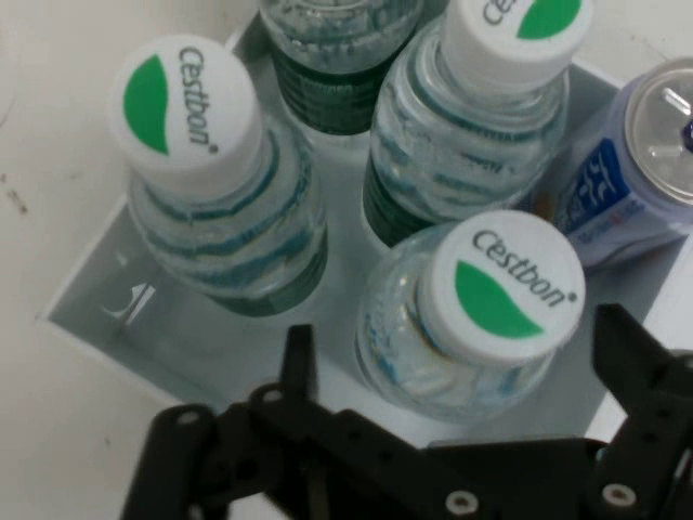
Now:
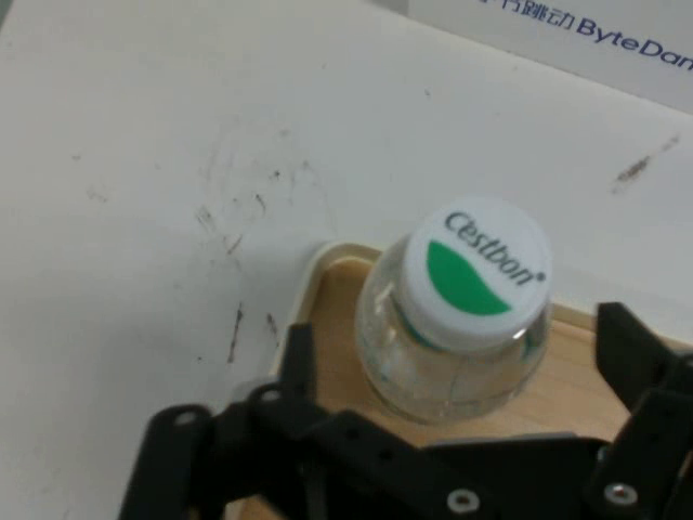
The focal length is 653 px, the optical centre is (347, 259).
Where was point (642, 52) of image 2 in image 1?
hidden
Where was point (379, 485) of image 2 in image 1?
on the gripper
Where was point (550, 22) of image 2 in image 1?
hidden
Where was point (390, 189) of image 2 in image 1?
out of view
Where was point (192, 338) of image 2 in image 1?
out of view
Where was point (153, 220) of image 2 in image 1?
out of view
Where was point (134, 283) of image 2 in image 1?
out of view
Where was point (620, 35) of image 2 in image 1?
hidden
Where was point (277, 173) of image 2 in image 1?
out of view
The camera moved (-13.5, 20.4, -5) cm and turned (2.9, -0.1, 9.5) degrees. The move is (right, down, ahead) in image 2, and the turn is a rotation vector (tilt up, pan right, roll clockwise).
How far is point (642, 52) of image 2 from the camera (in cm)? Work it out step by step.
Match in image 1: hidden, so can't triangulate
Depth ≈ 31.5 cm
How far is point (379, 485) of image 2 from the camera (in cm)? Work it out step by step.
Match in image 1: it moves with the camera, so can't triangulate
Depth ≈ 10.0 cm
